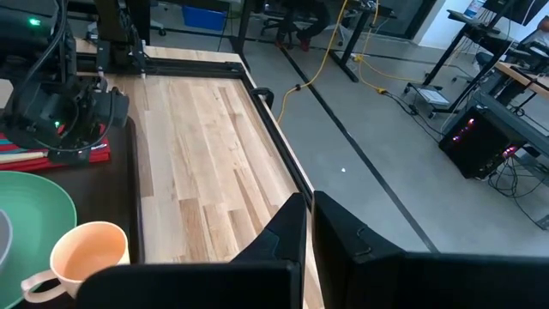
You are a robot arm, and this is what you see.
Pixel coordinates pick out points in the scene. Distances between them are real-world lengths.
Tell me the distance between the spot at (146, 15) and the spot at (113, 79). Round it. About 0.4 m
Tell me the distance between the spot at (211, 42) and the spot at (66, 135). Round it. About 2.8 m
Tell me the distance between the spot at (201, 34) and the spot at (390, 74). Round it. About 2.5 m
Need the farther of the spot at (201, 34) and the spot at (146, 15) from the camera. The spot at (201, 34)
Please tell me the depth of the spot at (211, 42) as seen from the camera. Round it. About 2.9 m
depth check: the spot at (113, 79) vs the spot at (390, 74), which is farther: The spot at (390, 74)
